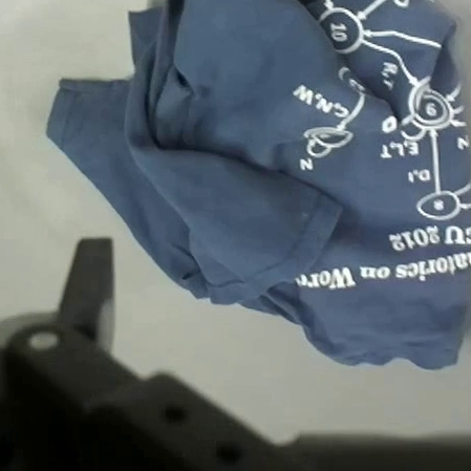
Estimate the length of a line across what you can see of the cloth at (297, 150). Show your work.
Physical span ≈ 29.1 cm
Edge pixels: (55, 143), (470, 156)
Span in pixels = √((470 - 55)² + (156 - 143)²) = 415 px
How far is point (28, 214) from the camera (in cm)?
66.6
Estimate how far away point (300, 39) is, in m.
0.422
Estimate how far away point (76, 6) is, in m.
0.533
